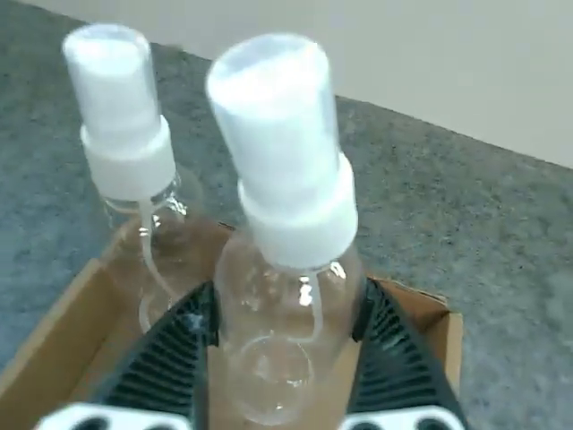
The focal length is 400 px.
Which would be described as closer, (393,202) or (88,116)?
(88,116)

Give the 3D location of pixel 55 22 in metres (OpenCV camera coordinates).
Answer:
(-0.206, -0.164, 0.343)

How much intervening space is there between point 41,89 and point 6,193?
0.10 metres

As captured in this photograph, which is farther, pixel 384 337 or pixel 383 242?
pixel 383 242

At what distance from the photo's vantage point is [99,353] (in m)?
0.18

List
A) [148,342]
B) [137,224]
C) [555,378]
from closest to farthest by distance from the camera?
1. [148,342]
2. [137,224]
3. [555,378]

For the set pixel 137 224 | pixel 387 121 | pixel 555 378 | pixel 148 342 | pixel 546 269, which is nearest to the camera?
pixel 148 342

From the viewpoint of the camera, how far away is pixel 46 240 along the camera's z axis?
0.22 metres

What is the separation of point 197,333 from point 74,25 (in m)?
0.35

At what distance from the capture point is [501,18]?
0.25 meters

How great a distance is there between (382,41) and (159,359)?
0.865 ft

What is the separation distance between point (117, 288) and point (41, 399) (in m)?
0.05

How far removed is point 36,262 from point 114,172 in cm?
13.9

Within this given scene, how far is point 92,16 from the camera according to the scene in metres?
0.34

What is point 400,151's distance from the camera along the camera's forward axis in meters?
0.29

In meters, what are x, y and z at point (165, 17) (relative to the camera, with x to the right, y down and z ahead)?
(-0.105, -0.158, 0.323)

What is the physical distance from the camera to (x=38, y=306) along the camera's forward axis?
0.643 ft

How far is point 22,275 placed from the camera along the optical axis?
0.673 ft

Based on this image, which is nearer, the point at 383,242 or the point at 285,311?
the point at 285,311

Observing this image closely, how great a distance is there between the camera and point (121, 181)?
0.11 meters

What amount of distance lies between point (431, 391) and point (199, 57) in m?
0.32

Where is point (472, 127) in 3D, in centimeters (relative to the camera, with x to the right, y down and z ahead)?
(13.1, -6.6, 30.3)

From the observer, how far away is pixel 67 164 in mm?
252
